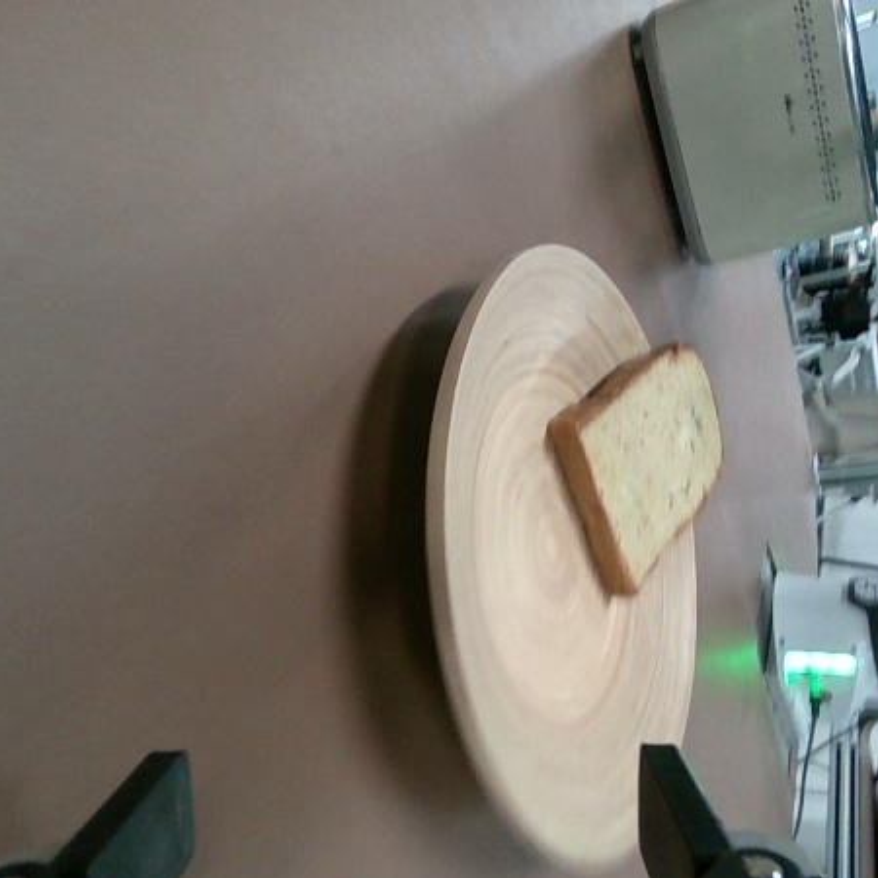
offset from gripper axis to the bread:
Right by 10.7 cm, then up by 5.7 cm
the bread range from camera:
43.2 cm
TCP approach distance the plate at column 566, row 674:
22.2 cm
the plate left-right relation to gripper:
Right
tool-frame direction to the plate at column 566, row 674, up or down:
Down
